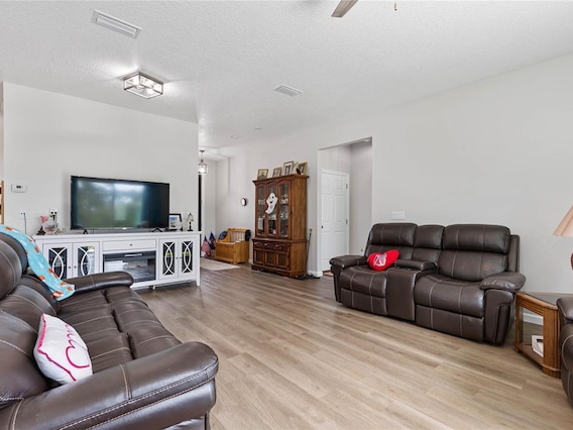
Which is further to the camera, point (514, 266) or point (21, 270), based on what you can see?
point (514, 266)

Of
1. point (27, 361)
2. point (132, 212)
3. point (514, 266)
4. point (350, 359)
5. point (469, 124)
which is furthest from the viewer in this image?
point (132, 212)

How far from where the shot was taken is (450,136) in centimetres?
378

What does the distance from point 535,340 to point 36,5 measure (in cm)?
469

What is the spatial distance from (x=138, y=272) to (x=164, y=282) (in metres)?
0.40

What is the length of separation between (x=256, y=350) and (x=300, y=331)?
0.56 m

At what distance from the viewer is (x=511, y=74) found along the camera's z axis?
10.7 ft

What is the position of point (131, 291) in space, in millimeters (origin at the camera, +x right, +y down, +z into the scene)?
(-1274, 628, 2524)

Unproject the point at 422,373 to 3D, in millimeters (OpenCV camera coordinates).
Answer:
(950, 1109, 2073)

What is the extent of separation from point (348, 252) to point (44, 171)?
521cm

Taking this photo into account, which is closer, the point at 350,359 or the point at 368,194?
the point at 350,359

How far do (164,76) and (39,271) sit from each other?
248 cm

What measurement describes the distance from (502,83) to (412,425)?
3.62 metres

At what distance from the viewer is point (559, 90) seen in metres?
2.96

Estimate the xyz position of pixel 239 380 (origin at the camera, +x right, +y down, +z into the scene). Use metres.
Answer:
(-0.31, 1.10, 2.02)

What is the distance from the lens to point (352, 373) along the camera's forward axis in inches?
81.9

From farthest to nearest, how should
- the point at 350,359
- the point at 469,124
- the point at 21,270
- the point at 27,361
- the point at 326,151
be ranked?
the point at 326,151 → the point at 469,124 → the point at 350,359 → the point at 21,270 → the point at 27,361

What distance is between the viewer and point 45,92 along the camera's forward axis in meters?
4.05

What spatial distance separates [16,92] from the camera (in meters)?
3.86

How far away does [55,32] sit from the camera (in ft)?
8.92

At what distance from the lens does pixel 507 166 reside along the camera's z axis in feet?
10.8

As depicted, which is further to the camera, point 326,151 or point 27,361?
point 326,151

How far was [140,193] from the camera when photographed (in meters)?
4.63
